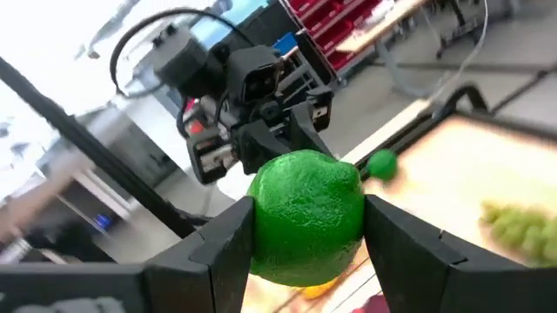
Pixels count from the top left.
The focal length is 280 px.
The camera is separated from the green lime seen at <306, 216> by 94 millimeters.
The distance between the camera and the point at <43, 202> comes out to 4696 millimeters.
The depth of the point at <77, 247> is 725 millimeters.
